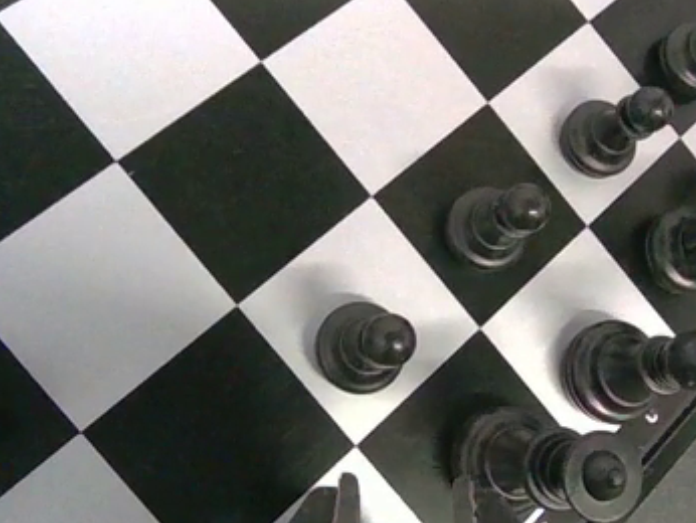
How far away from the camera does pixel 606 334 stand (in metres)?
0.14

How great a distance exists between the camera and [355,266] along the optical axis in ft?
0.46

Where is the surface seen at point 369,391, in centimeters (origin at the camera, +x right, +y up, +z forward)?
(0.4, -2.2, 13.4)

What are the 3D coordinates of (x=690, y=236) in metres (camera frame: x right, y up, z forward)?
(0.066, 0.005, 0.147)

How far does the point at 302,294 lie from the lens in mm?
138

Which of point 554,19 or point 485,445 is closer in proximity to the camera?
point 485,445

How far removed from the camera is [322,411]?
136 millimetres

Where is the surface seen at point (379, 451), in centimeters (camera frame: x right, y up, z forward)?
(0.6, -3.3, 13.7)

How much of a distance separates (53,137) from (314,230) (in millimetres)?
46

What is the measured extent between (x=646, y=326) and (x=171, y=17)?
107 millimetres

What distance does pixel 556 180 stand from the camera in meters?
0.15

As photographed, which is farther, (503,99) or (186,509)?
(503,99)

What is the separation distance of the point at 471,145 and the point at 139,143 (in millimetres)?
61

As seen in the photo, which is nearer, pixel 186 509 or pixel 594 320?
pixel 186 509

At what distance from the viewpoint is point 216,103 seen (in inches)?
5.54

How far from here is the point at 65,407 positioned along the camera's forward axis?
127mm

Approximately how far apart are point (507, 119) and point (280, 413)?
71 millimetres

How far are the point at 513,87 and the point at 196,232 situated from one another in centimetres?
6.9

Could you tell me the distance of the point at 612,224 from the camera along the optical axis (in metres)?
0.15

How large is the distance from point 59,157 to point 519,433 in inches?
3.54

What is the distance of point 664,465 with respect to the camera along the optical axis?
0.15 meters
